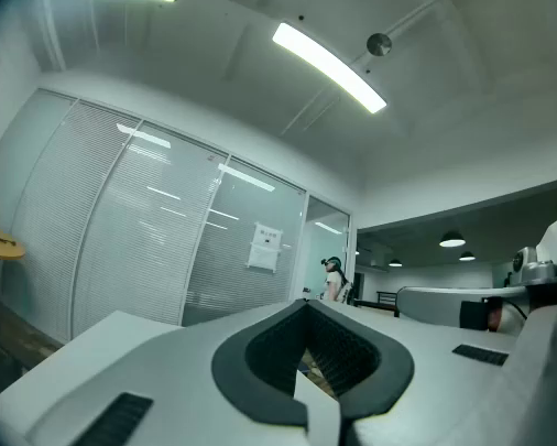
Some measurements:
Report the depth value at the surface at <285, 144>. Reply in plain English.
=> From the viewpoint of this photo, the surface at <285, 144> is 234.8 cm away.
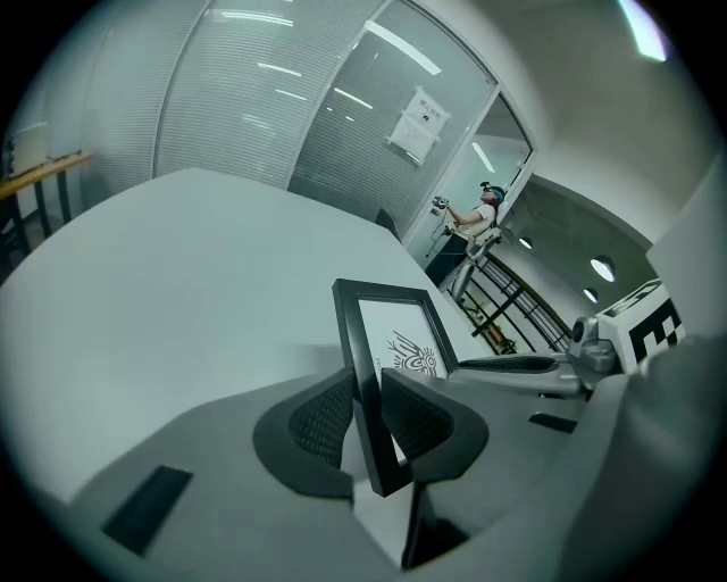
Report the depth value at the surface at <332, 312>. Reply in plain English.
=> From the viewpoint of this photo, the surface at <332, 312> is 27.5 cm away.
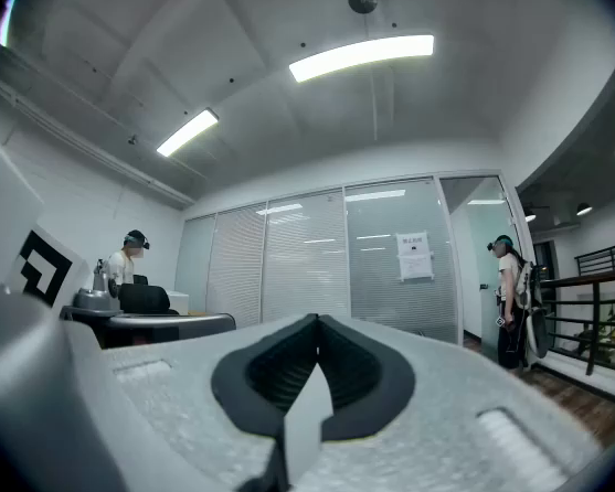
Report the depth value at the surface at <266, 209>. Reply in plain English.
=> From the viewpoint of this photo, the surface at <266, 209> is 238.5 cm away.
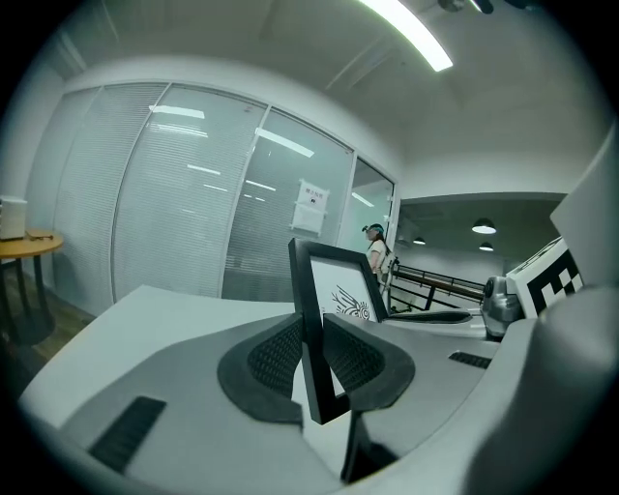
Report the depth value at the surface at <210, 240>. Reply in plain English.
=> From the viewpoint of this photo, the surface at <210, 240> is 109.3 cm away.
